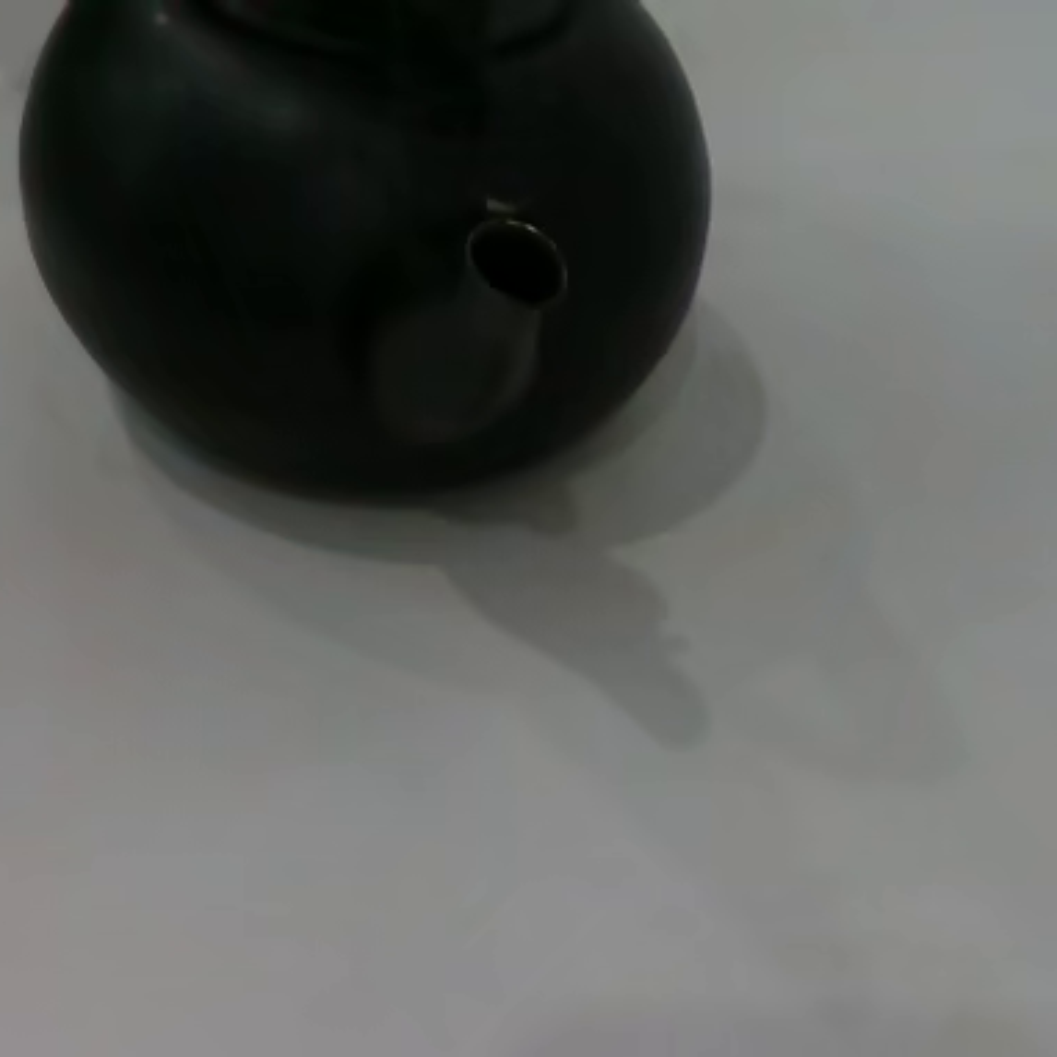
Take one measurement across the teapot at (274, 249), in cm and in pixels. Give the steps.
Real size ≈ 12.3 cm
Opposite edges: (34, 249), (704, 249)
Size in the image = 704 − 34 = 670 px
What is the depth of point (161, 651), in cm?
29.7
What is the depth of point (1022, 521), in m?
0.350
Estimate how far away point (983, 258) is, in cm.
42.7
